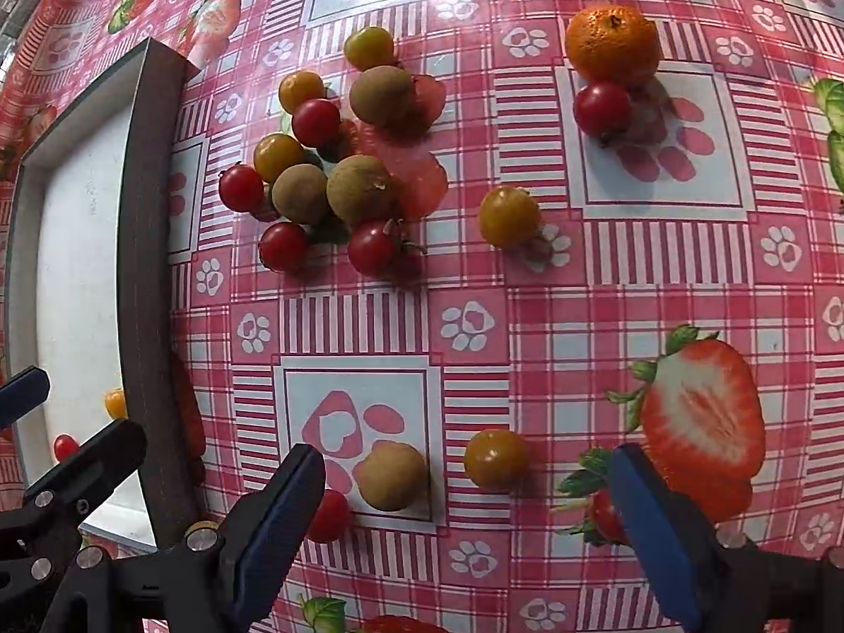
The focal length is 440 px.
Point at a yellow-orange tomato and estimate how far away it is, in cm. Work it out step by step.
Location: (509, 213)
Edges: (478, 217), (540, 217)
Apparent span = 540 - 478 = 62 px
True span ≈ 2.1 cm
Distance from the camera = focal length · true span / apparent span = 440 · 2.1 / 62 = 14.9 cm
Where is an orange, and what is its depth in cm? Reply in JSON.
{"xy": [611, 44], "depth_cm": 12.0}
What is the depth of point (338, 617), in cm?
17.1
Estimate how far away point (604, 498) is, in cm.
13.8
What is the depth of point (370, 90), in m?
0.144
